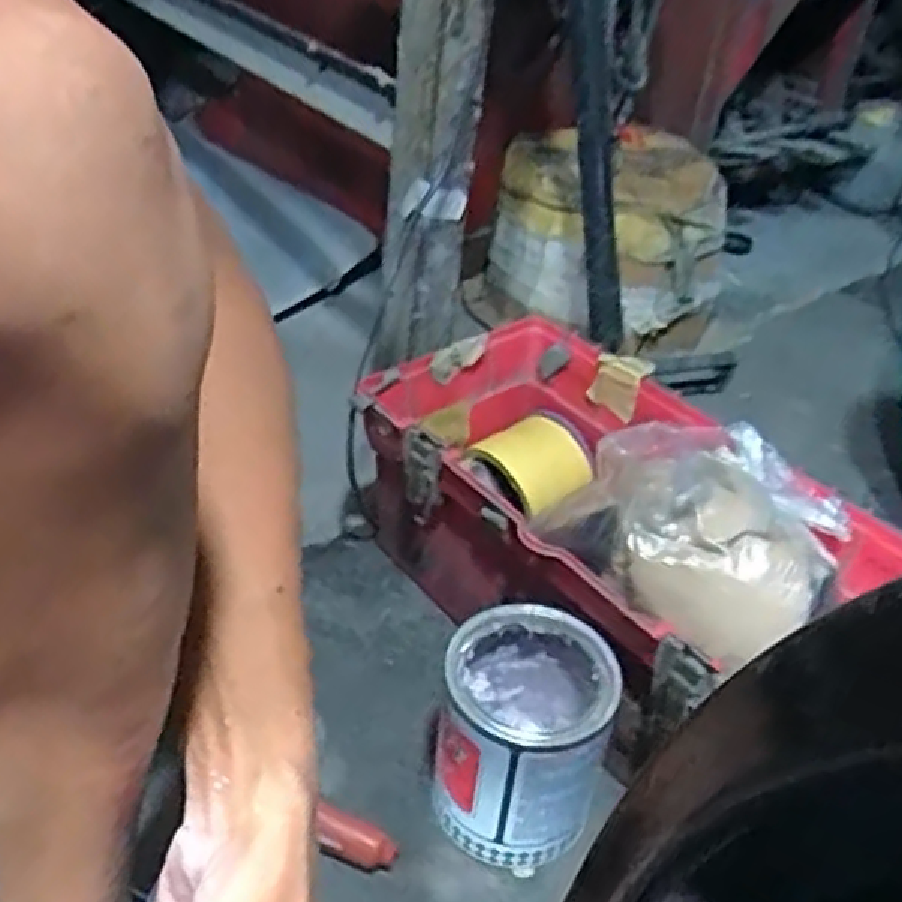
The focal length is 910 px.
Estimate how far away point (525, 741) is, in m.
0.531
